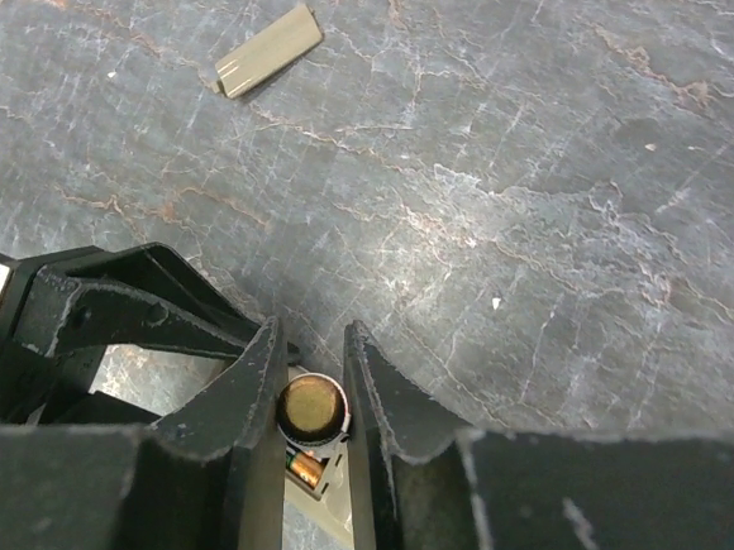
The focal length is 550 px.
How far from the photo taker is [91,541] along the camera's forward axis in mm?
29

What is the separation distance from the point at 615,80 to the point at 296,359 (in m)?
0.167

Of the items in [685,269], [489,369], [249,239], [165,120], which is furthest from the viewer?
[165,120]

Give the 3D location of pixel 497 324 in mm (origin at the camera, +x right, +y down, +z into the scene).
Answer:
(49, 19, 211)

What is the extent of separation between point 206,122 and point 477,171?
0.149 metres

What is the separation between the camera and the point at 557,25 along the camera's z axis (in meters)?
0.212

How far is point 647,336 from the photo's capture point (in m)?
0.190

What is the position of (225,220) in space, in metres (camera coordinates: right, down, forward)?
(-0.072, -0.028, 0.272)

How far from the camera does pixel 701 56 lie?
19.1 centimetres

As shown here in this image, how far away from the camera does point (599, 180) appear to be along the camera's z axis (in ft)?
0.660

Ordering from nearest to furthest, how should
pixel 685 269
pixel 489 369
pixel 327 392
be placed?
pixel 327 392
pixel 685 269
pixel 489 369

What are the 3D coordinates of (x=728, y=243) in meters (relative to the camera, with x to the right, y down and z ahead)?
(0.115, -0.010, 0.184)

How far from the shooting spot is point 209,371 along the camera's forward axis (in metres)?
0.268

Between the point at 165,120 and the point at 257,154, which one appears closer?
the point at 257,154

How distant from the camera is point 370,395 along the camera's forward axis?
0.305 feet

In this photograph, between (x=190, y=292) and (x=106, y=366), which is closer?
(x=190, y=292)

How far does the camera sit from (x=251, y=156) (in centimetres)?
26.9

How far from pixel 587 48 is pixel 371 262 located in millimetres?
115

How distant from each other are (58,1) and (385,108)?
0.271 m

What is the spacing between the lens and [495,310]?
0.212 metres

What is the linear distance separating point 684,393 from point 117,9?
35.8cm

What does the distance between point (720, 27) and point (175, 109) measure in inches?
9.75
